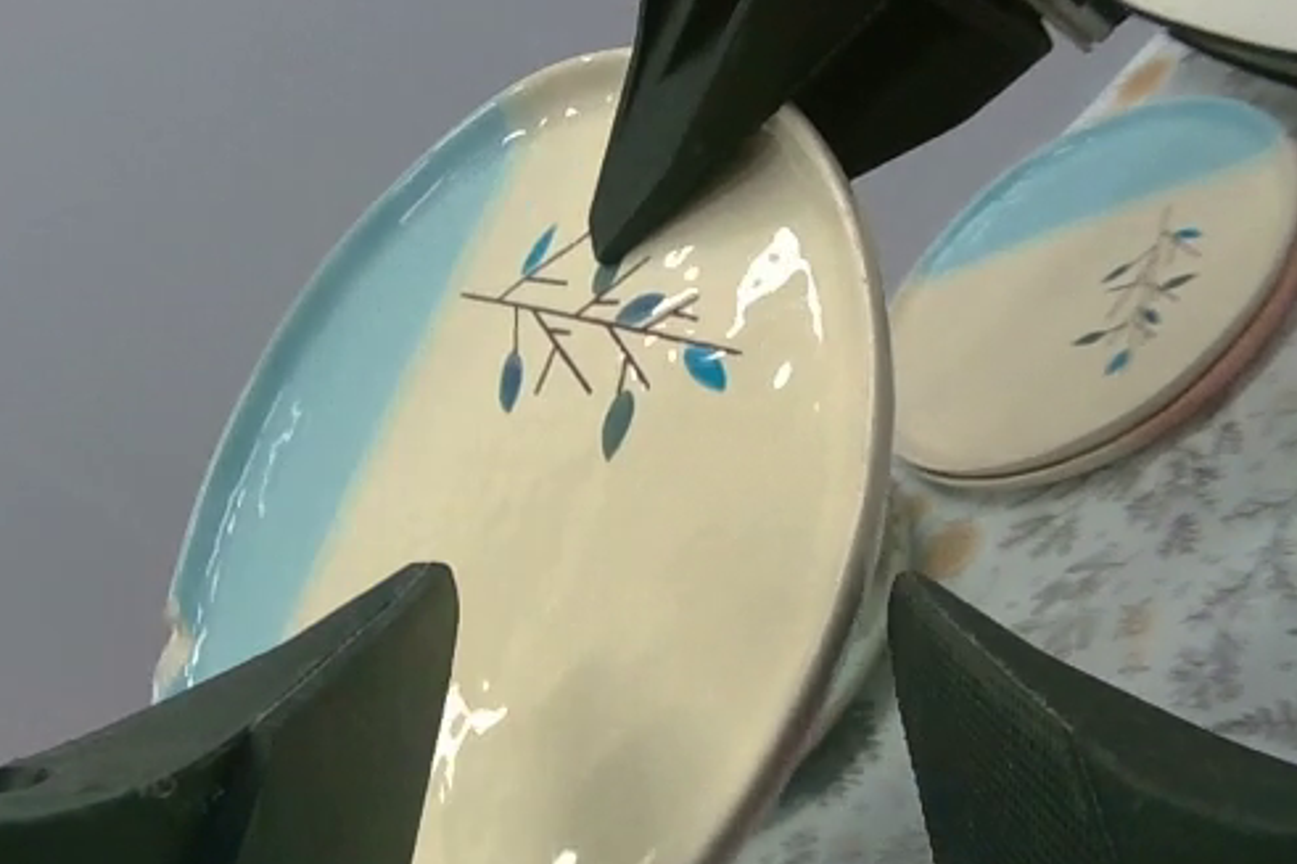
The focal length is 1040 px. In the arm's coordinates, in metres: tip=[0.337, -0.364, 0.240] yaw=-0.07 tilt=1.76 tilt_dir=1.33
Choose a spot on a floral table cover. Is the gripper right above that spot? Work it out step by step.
Floral table cover: at (1226, 574)
Where the gripper would land: (736, 647)
Error right in the image ≈ 0.050 m
Error up in the image ≈ 0.145 m
Image right, in the arm's axes = (cos(yaw), sin(yaw)) = (cos(-0.07), sin(-0.07)) = (0.998, -0.070)
Image up, in the arm's axes = (-sin(yaw), cos(yaw)) = (0.070, 0.998)
Move = error right * image right + error up * image up = 0.050 * (0.998, -0.070) + 0.145 * (0.070, 0.998) = (0.060, 0.141) m
New position = tip + move = (0.337, -0.364) + (0.060, 0.141) = (0.397, -0.223) m
Distance to move = sqrt(0.060^2 + 0.141^2) = 0.153 m
Lined up (within 0.02 m)? 0.153 >= 0.02, so no
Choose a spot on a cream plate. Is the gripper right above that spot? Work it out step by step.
Cream plate: at (1113, 262)
Where the gripper would land: (736, 647)
Error right in the image ≈ 0.081 m
Error up in the image ≈ 0.305 m
Image right, in the arm's axes = (cos(yaw), sin(yaw)) = (cos(-0.07), sin(-0.07)) = (0.998, -0.070)
Image up, in the arm's axes = (-sin(yaw), cos(yaw)) = (0.070, 0.998)
Move = error right * image right + error up * image up = 0.081 * (0.998, -0.070) + 0.305 * (0.070, 0.998) = (0.102, 0.299) m
New position = tip + move = (0.337, -0.364) + (0.102, 0.299) = (0.439, -0.065) m
Distance to move = sqrt(0.102^2 + 0.299^2) = 0.316 m
Lined up (within 0.02 m)? 0.316 >= 0.02, so no
